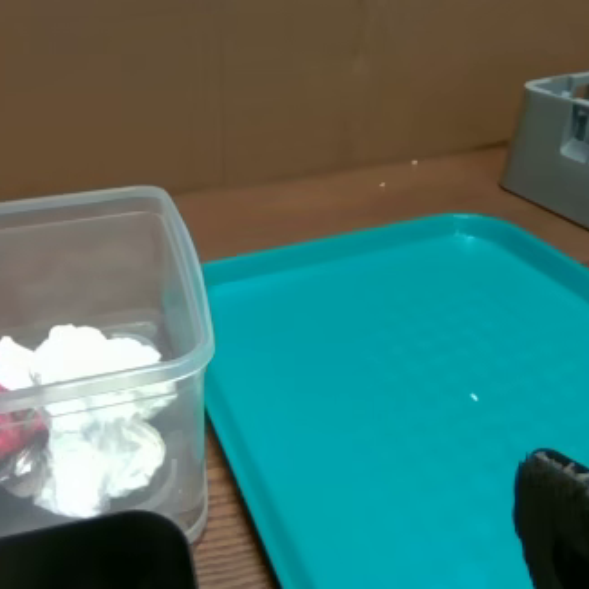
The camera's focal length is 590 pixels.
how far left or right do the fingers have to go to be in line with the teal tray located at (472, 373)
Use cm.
14.4 centimetres to the right

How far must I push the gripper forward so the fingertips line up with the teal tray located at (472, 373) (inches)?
8.8 inches

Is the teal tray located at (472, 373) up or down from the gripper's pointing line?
down

